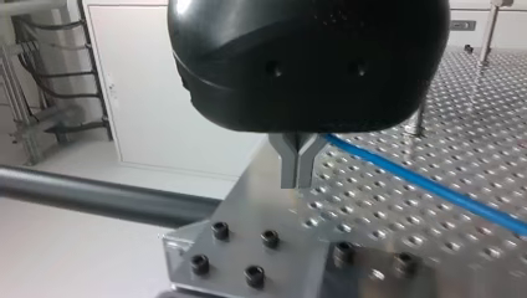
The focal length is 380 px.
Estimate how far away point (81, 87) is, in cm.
186.7
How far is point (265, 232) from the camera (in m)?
0.22
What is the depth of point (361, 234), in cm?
22.5
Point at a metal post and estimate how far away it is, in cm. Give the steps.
Position in the image: (123, 201)
Edge pixels: (105, 215), (110, 183)
Size in pixels = √((110 − 105)² + (215 − 183)²) = 32 px
Actual size ≈ 2.7 cm
Distance = focal length × actual size / size in pixels = 380 × 2.7 / 32 = 32.1 cm
